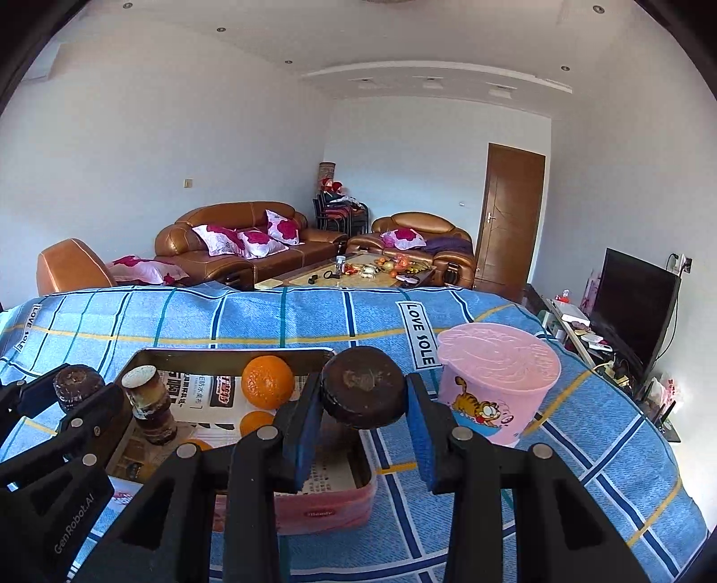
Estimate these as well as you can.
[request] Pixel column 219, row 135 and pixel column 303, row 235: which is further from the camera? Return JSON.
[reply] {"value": "pixel column 303, row 235"}
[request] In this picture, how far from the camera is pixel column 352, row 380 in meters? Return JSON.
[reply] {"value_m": 0.11}
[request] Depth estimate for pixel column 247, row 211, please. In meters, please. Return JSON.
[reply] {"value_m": 2.67}
